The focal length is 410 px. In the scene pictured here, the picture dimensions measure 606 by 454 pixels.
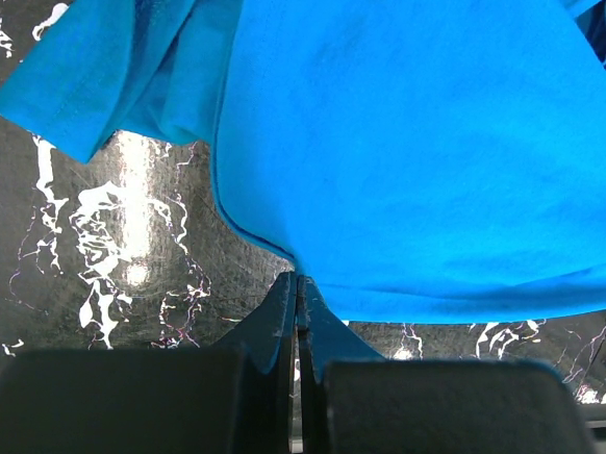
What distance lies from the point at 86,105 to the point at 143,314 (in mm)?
116

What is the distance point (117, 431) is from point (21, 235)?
208 mm

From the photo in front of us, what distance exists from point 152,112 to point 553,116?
7.73 inches

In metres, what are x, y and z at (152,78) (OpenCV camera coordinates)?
(-0.065, -0.064, 0.175)

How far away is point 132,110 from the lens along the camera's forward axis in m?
0.178

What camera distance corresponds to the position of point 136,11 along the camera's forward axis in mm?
158

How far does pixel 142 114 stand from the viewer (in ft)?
0.590

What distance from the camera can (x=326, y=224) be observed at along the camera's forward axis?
0.212 m

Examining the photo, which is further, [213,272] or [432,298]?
[432,298]

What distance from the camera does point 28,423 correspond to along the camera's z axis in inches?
1.21

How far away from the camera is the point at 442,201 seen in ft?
0.712

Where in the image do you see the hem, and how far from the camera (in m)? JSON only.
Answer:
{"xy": [469, 309], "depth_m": 0.251}

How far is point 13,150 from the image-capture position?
18.3 cm

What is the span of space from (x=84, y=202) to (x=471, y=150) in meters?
0.195

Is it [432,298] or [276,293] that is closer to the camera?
[276,293]

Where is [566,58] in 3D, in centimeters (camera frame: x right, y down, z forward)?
(12.6, -8.0, 19.3)

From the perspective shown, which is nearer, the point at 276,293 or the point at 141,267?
the point at 276,293

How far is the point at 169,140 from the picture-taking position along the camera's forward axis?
18.6 centimetres
